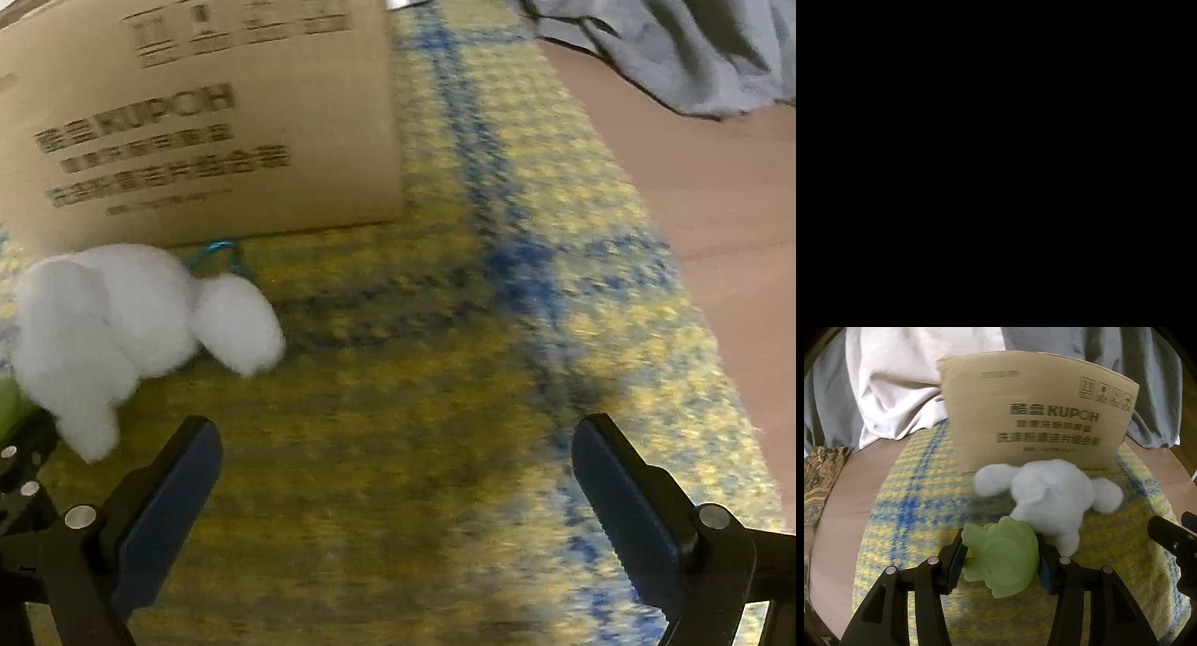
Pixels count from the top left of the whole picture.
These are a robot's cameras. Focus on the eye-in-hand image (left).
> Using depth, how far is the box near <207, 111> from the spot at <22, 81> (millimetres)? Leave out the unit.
92
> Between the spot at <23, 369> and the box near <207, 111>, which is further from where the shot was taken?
box near <207, 111>
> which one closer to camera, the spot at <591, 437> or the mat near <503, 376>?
spot at <591, 437>
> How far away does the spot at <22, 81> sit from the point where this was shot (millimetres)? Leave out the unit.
130
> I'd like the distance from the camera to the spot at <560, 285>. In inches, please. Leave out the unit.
8.2
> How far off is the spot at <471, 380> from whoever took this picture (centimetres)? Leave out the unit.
18.8
